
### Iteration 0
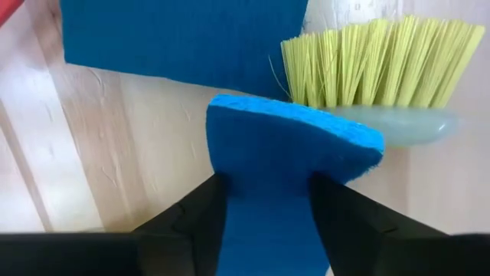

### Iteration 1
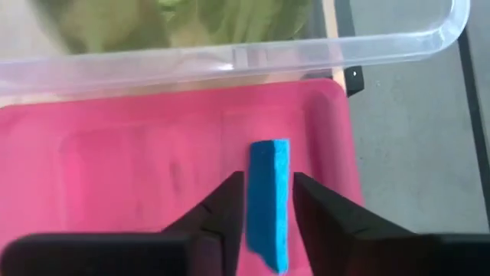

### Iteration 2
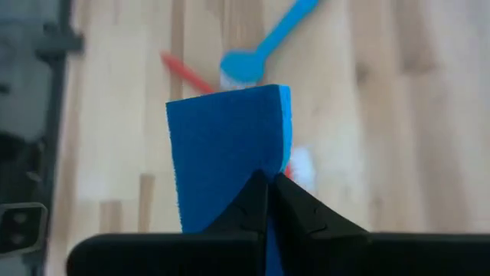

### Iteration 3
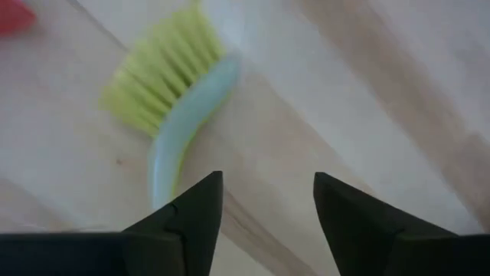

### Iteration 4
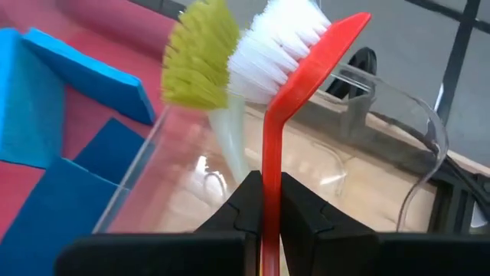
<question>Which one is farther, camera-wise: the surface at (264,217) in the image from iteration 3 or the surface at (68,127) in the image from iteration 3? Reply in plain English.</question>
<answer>Ranking the surface at (264,217) in the image from iteration 3 and the surface at (68,127) in the image from iteration 3 by depth, the farther comes out as the surface at (264,217) in the image from iteration 3.</answer>
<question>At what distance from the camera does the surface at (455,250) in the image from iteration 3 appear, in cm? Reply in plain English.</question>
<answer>Along the camera's viewing axis, the surface at (455,250) in the image from iteration 3 is 4 cm out.</answer>
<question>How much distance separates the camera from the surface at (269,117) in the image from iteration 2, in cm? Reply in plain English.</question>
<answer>The photo places the surface at (269,117) in the image from iteration 2 at a depth of 10 cm.</answer>
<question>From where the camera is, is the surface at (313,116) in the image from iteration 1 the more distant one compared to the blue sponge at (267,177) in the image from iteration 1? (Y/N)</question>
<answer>Y</answer>
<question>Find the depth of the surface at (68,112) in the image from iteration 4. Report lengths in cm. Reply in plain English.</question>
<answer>Seen from the camera, the surface at (68,112) in the image from iteration 4 lies at a depth of 23 cm.</answer>
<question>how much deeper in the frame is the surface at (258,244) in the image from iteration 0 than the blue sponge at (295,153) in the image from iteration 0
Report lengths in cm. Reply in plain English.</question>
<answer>Subtracting the depth of the blue sponge at (295,153) in the image from iteration 0 from that of the surface at (258,244) in the image from iteration 0 gives 3 cm.</answer>
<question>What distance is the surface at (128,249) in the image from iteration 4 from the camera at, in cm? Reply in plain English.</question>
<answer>Seen from the camera, the surface at (128,249) in the image from iteration 4 lies at a depth of 4 cm.</answer>
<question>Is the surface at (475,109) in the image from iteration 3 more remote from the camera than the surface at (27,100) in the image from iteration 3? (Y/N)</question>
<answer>Y</answer>
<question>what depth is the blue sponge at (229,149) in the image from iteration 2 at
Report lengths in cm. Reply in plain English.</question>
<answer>Looking through the camera, the blue sponge at (229,149) in the image from iteration 2 is about 11 cm away.</answer>
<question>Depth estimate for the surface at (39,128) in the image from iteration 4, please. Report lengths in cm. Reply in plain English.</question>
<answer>In camera coordinates, the surface at (39,128) in the image from iteration 4 has a depth of 20 cm.</answer>
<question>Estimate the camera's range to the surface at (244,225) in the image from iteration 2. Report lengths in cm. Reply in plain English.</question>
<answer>The surface at (244,225) in the image from iteration 2 lies at roughly 6 cm from the camera.</answer>
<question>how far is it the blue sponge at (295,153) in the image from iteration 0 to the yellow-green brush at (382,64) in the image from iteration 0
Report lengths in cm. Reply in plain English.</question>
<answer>A string stretched from the blue sponge at (295,153) in the image from iteration 0 to the yellow-green brush at (382,64) in the image from iteration 0 would measure 6 cm.</answer>
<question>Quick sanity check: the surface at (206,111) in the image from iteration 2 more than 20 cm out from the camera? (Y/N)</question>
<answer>N</answer>
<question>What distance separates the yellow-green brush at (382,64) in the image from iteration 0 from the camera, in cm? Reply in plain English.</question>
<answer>The camera is separated from the yellow-green brush at (382,64) in the image from iteration 0 by 11 cm.</answer>
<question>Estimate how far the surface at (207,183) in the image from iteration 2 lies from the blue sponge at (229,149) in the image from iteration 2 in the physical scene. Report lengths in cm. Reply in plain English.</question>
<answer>The distance of the blue sponge at (229,149) in the image from iteration 2 from the surface at (207,183) in the image from iteration 2 is about 2 cm.</answer>
